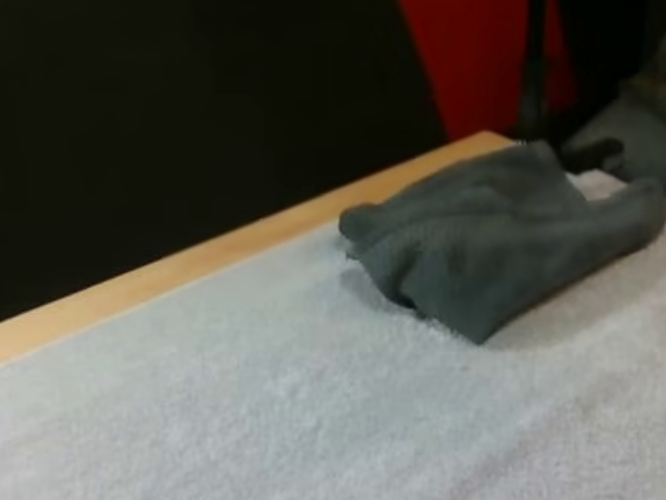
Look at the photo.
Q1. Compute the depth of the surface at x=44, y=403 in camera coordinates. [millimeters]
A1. 496 millimeters.

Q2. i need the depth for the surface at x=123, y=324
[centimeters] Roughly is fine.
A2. 55 centimeters.

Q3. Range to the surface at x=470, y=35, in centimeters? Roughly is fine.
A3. 91 centimeters.

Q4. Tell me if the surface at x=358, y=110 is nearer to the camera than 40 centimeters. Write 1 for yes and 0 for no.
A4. 0

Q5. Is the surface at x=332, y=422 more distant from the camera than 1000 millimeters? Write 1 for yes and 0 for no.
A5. 0

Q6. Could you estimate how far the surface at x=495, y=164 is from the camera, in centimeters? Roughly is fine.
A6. 57 centimeters.

